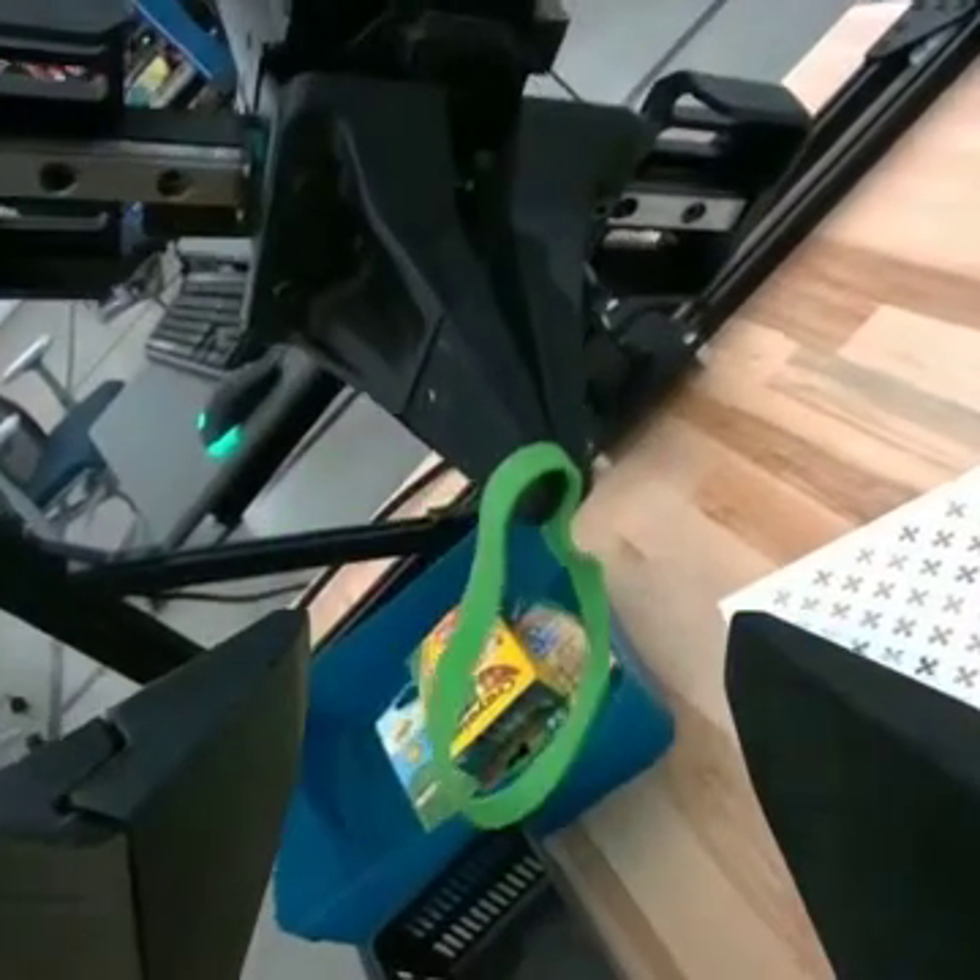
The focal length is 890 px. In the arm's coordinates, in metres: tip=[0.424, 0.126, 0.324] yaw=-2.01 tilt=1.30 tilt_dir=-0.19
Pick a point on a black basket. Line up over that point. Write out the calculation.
Black basket: pixel (485, 926)
Where the gripper would land: right of the picture
Error right in the picture: about -0.256 m
Error up in the picture: about 0.134 m
Picture right, in the arm's axes = (cos(yaw), sin(yaw)) = (cos(-2.01), sin(-2.01)) = (-0.425, -0.905)
Picture up, in the arm's axes = (-sin(yaw), cos(yaw)) = (0.905, -0.425)
Move = error right * picture right + error up * picture up = -0.256 * (-0.425, -0.905) + 0.134 * (0.905, -0.425) = (0.230, 0.175) m
Goal = tip + move = (0.424, 0.126) + (0.230, 0.175) = (0.654, 0.301) m
Distance to move = sqrt(0.230^2 + 0.175^2) = 0.289 m
Lined up before the move (within 0.02 m)? 0.289 >= 0.02, so no
